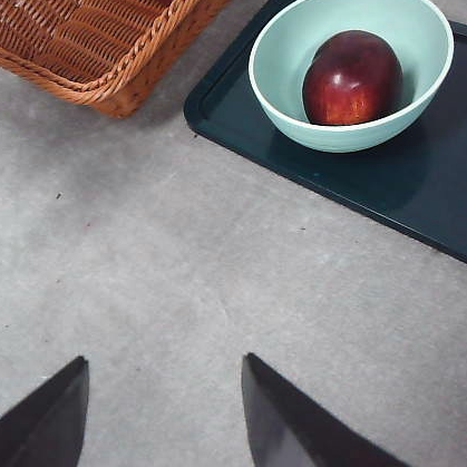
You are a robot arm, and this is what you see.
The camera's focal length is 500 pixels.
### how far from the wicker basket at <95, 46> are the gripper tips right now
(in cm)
Approximately 41.0 cm.

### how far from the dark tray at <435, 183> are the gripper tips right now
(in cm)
Approximately 27.1 cm.

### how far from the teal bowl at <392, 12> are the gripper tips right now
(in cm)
Approximately 31.5 cm.

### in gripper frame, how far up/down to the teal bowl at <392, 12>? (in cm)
9.8 cm up.

